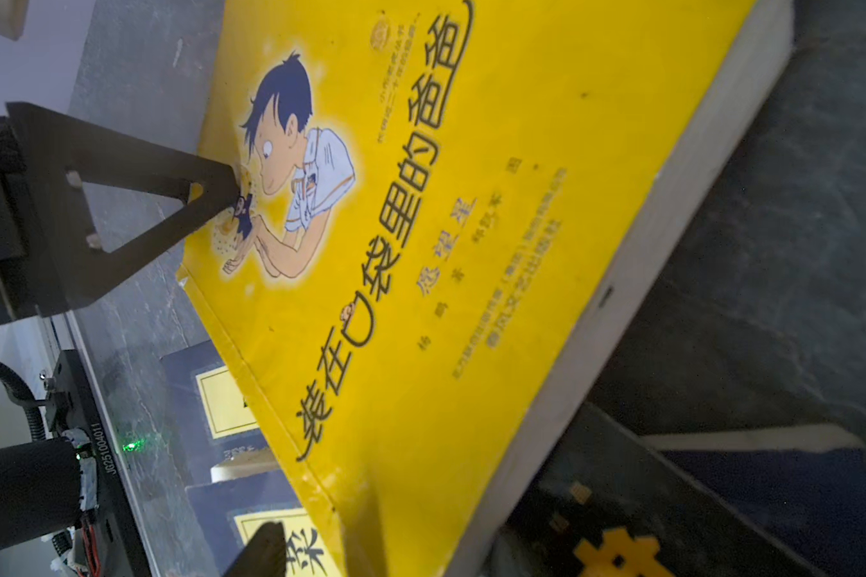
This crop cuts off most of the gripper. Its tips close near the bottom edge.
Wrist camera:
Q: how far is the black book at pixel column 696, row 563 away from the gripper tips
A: Close to 5.9 centimetres.
